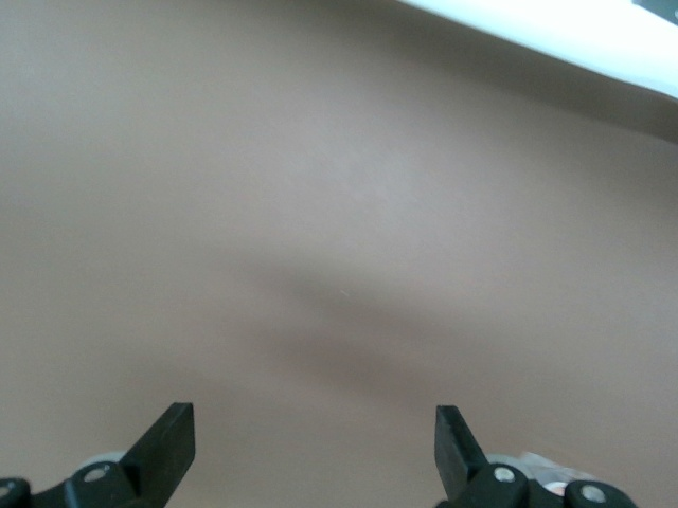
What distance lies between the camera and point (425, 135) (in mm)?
492

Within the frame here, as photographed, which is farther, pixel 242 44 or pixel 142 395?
pixel 142 395

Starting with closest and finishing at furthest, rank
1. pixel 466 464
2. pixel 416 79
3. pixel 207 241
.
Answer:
1. pixel 466 464
2. pixel 416 79
3. pixel 207 241

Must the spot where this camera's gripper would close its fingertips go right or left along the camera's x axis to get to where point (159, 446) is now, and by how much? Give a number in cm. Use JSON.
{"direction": "left", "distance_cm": 4.4}

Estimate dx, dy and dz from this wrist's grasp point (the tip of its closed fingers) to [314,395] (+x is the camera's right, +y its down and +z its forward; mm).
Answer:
(-26, 115, 368)

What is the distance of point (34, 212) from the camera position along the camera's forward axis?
533mm

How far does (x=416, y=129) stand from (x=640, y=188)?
0.898 ft

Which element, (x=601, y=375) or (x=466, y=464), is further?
(x=601, y=375)

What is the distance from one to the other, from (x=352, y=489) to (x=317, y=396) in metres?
0.136

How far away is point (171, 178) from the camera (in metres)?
0.517

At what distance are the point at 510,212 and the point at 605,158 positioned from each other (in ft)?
0.414

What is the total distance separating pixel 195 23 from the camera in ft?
1.629

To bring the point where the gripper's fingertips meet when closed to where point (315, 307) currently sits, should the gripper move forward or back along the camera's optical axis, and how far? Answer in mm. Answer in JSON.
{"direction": "forward", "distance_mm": 357}

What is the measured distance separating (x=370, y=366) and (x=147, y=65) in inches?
18.48

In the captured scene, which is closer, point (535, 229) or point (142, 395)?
point (535, 229)

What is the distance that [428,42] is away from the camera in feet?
1.579

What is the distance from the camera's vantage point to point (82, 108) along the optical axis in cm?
51.5

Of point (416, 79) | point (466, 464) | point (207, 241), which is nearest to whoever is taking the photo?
point (466, 464)

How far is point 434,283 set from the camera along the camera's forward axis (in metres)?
0.508

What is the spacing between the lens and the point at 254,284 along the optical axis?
523mm

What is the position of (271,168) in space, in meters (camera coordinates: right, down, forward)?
(-0.087, -0.111, 0.508)

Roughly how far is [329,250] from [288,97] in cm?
19.2

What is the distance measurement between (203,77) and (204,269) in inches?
9.36

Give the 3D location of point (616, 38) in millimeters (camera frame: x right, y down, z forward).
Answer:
(293, -236, 436)

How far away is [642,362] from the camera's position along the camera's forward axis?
501 millimetres

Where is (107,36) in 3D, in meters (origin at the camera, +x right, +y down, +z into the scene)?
(-0.291, -0.276, 0.505)

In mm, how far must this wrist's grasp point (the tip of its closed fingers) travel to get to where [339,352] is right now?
366
